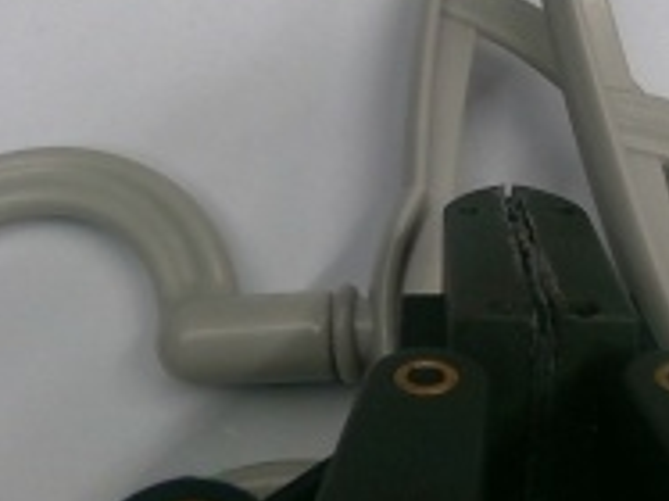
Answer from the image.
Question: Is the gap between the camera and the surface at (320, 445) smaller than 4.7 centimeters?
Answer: no

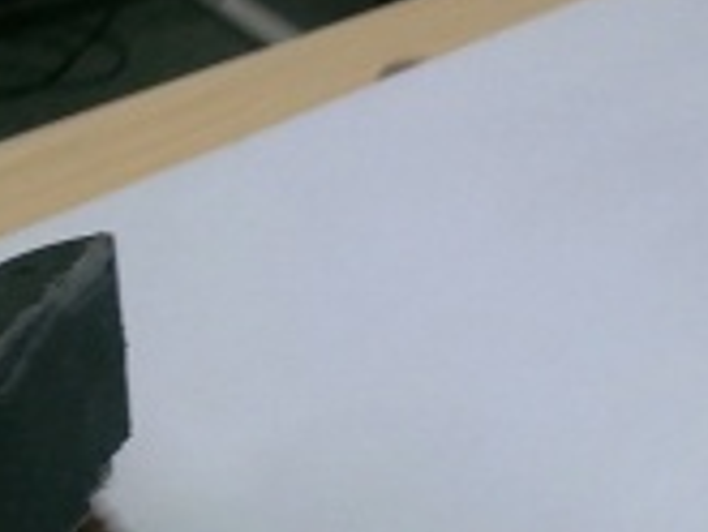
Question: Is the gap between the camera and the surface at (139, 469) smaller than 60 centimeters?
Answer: yes

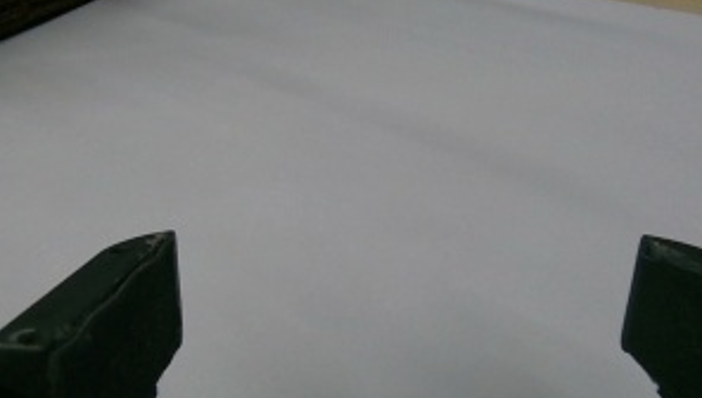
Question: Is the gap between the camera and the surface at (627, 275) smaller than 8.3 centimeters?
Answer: no

